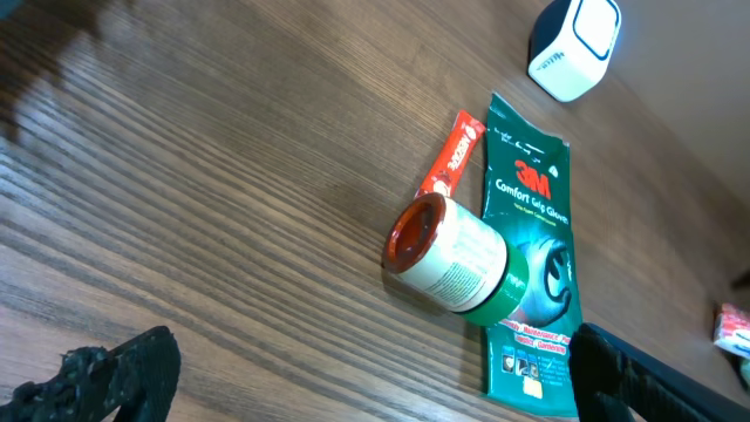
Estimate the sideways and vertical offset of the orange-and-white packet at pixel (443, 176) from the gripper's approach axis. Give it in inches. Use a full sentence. It's 2.3 inches right and 1.8 inches down in the gripper's frame.
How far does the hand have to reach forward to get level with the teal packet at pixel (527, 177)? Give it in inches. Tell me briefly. 11.6 inches more.
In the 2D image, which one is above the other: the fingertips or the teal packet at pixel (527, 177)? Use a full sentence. The teal packet at pixel (527, 177) appears above the fingertips in the 2D image.
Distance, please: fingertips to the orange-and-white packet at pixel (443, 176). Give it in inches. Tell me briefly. The orange-and-white packet at pixel (443, 176) is 9.8 inches away.
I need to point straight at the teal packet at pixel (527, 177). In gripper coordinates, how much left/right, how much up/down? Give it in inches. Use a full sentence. It's 6.1 inches right and 2.7 inches down in the gripper's frame.
